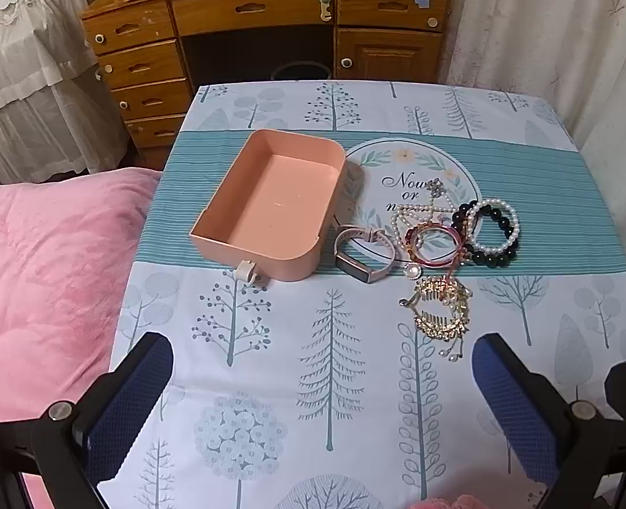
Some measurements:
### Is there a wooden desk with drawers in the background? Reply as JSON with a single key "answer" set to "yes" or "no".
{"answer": "yes"}

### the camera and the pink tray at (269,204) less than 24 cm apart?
no

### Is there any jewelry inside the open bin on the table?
No, it's empty.

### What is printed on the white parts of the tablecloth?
Trees and plants

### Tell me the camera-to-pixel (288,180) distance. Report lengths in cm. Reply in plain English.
In camera coordinates, pixel (288,180) has a depth of 44.9 cm.

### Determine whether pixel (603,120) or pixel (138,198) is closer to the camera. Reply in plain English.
Looking at pixel (603,120) and pixel (138,198), what sits nearer the lens is pixel (603,120).

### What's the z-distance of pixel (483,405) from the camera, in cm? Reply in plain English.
Looking through the camera, pixel (483,405) is about 30.3 cm away.

